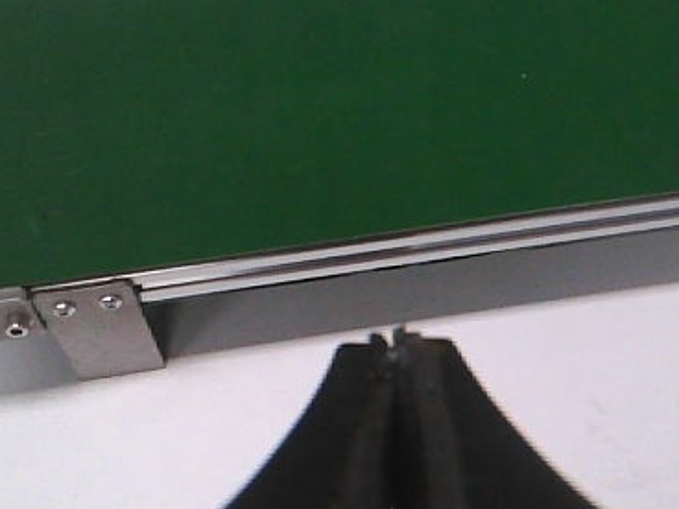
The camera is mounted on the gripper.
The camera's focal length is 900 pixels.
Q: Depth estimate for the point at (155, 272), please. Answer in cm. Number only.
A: 32.3
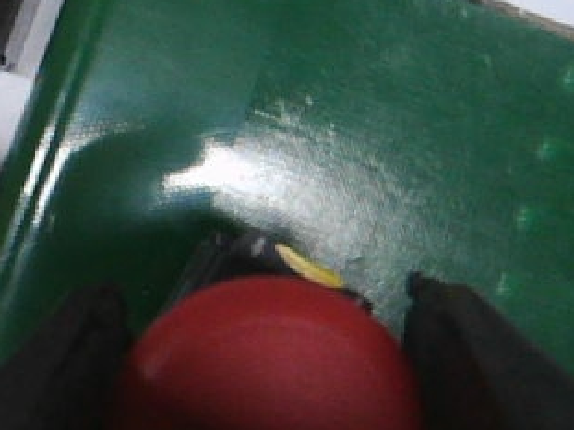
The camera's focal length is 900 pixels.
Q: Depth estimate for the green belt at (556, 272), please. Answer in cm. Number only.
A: 19.0
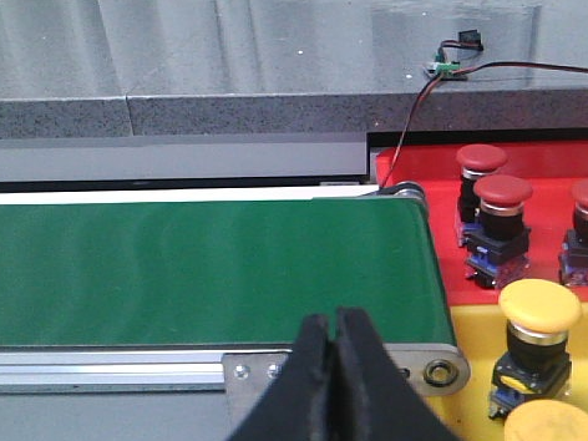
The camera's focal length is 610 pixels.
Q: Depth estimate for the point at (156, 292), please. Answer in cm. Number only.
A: 33.8
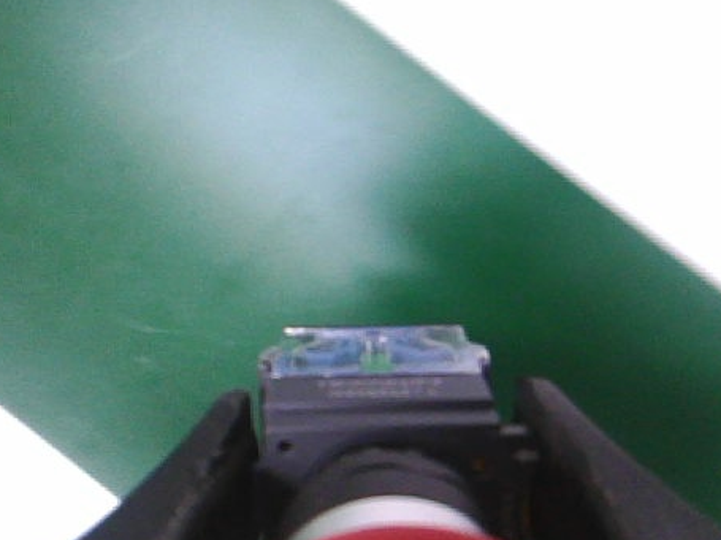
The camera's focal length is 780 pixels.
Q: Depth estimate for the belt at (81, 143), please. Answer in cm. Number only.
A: 22.5
